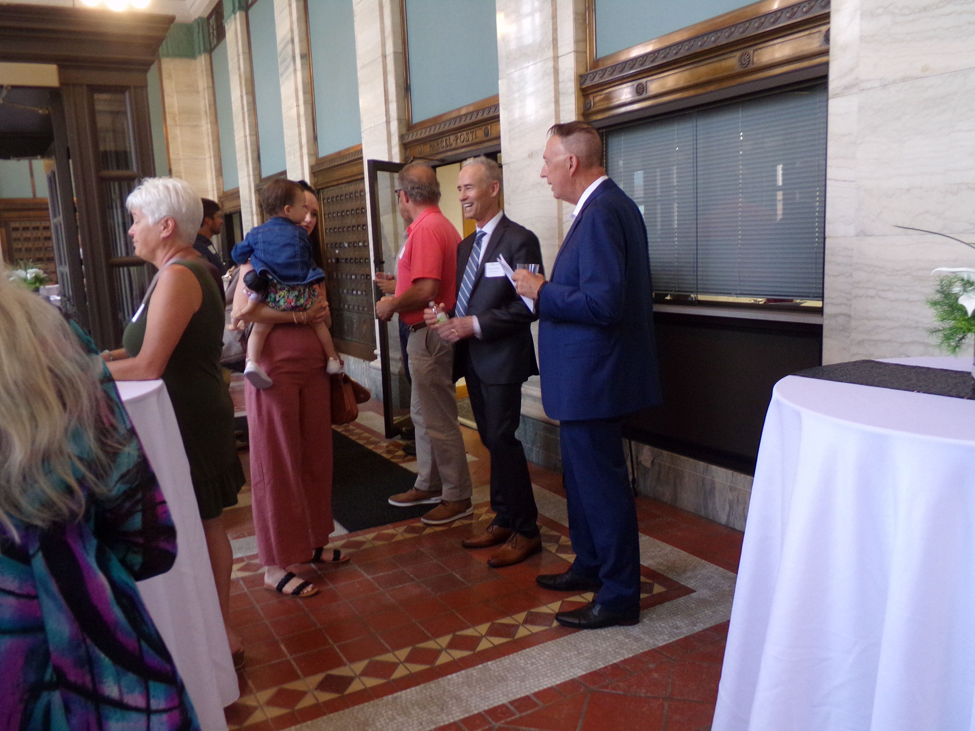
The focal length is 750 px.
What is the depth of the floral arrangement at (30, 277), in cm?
406.6
